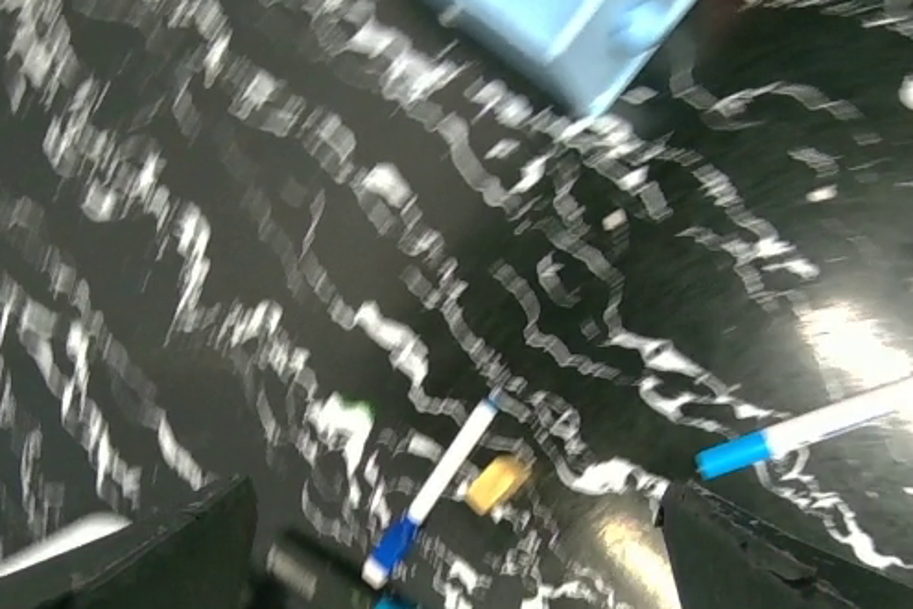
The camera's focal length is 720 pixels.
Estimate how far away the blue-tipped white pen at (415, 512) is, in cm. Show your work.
Physical size ≈ 11.3 cm
Edges: (369, 582), (492, 398)
Size in the image = √((492 - 369)² + (582 - 398)²) = 221 px
Distance from the camera = focal length · physical size / size in the image = 720 · 11.3 / 221 = 36.8 cm
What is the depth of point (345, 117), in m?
0.389
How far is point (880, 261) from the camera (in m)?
0.306
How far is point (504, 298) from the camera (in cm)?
36.0
